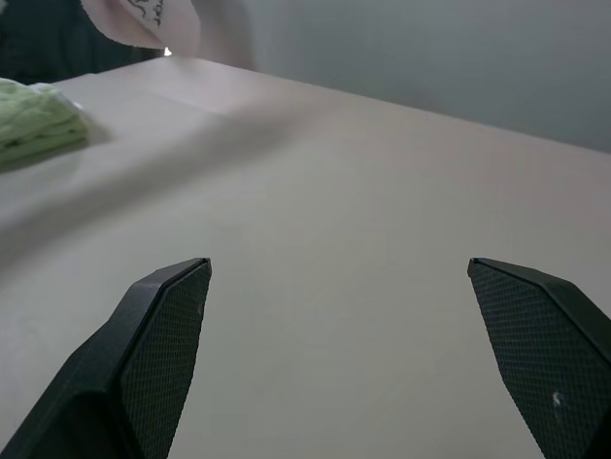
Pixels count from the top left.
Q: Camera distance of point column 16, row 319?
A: 0.251 meters
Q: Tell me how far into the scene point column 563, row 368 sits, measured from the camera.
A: 0.066 meters
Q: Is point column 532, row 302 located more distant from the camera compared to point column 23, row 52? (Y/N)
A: N
